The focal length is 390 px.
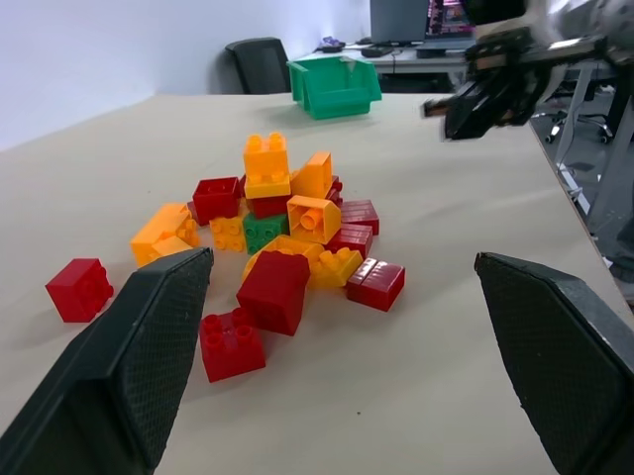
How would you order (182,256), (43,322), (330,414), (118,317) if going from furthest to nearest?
(43,322) > (330,414) > (182,256) > (118,317)

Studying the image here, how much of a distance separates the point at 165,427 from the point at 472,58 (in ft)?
1.00

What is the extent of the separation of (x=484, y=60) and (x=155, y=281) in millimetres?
288

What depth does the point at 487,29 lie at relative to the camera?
0.28 m

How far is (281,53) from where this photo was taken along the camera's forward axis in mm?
1286

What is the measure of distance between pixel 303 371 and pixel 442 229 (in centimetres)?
17.6

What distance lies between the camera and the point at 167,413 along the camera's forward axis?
0.07 metres

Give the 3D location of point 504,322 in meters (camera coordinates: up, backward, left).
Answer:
(-0.019, -0.088, -0.043)

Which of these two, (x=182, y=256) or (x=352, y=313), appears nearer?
(x=182, y=256)

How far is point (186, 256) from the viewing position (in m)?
0.09

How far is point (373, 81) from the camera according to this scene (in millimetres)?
643

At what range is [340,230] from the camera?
289mm

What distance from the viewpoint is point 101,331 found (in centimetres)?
6.3

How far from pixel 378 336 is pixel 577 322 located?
0.16 metres

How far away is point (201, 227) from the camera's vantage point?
0.34 meters

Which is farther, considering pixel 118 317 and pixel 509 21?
pixel 509 21

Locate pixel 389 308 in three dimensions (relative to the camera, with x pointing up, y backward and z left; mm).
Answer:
(-42, -239, -45)

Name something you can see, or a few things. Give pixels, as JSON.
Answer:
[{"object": "black office chair", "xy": [264, 64]}, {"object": "monitor", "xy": [399, 20]}]
